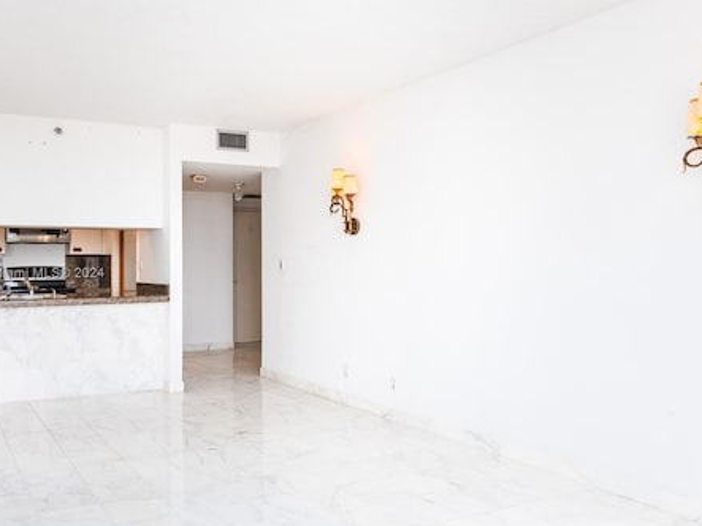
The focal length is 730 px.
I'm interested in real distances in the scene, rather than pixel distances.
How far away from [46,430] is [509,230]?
3659 millimetres

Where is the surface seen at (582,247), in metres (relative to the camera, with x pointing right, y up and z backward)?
(1.27, 0.08, -3.91)

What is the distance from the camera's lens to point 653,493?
3476 millimetres

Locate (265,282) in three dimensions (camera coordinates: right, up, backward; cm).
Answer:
(-91, -21, -792)

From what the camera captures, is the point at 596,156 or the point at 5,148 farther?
the point at 5,148

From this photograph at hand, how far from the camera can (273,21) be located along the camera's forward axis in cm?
412

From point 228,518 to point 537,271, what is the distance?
7.11 feet

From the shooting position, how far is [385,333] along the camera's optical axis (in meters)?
5.77

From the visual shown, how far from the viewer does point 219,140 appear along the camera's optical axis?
23.8 feet

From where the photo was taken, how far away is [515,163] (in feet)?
14.5

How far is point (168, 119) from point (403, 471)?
4.19 m

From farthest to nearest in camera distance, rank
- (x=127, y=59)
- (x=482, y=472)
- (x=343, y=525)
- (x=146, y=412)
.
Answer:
(x=146, y=412) → (x=127, y=59) → (x=482, y=472) → (x=343, y=525)

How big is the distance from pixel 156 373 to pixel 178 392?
357mm

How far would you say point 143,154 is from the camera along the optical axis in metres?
7.35

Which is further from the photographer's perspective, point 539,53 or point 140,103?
point 140,103

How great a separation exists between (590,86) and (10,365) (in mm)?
5451

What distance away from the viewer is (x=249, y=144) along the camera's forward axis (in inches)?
292

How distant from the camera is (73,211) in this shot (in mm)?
7098

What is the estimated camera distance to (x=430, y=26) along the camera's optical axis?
4.14m

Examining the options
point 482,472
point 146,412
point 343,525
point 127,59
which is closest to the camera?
point 343,525

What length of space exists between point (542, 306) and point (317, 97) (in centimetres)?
273

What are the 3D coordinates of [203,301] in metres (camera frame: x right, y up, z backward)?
(-2.04, -0.54, -10.31)

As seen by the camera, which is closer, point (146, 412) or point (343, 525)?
point (343, 525)
